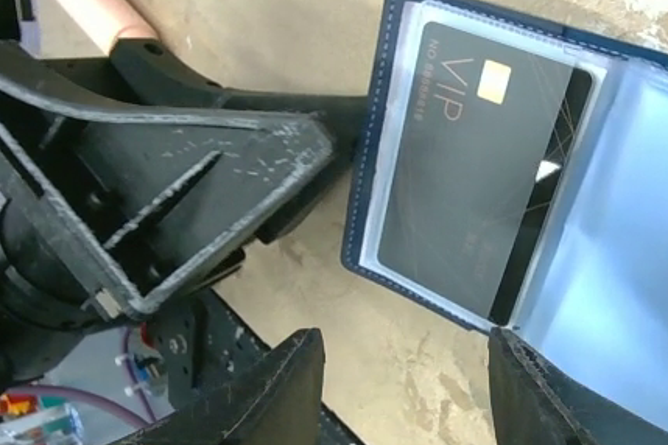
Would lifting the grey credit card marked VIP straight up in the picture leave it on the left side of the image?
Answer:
no
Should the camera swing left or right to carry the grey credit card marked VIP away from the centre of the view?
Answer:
left
